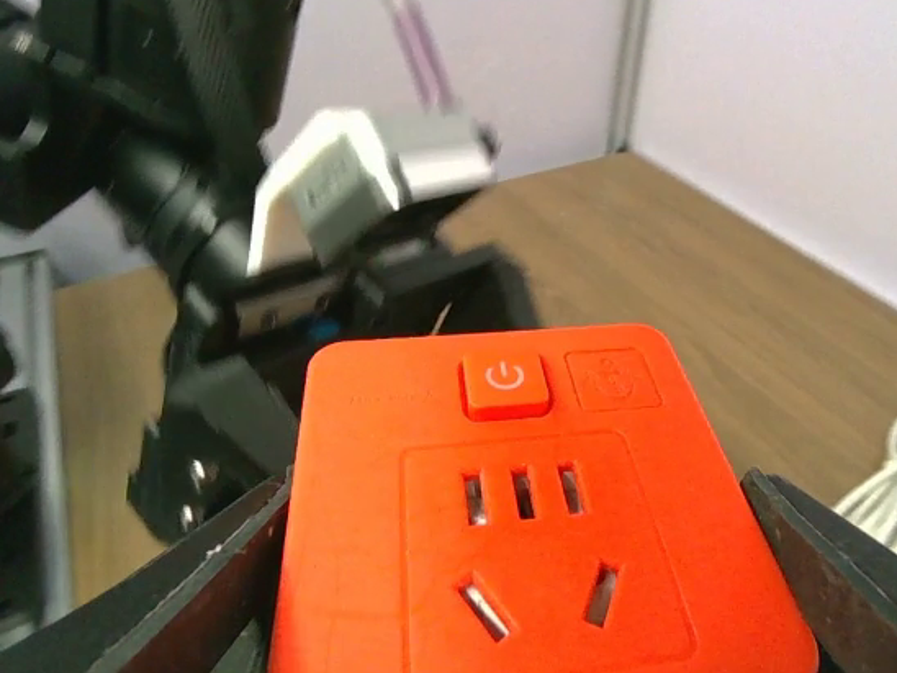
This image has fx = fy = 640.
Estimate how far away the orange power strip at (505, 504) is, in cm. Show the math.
Actual size ≈ 5.7 cm
Endpoints: (290, 504), (747, 504)
Apparent size = 747 − 290 = 457 px
Distance from the camera = focal length × actual size / apparent size = 640 × 5.7 / 457 = 8.0 cm
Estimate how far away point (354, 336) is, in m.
0.21
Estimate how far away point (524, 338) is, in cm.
10.0
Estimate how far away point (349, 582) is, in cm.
6.9
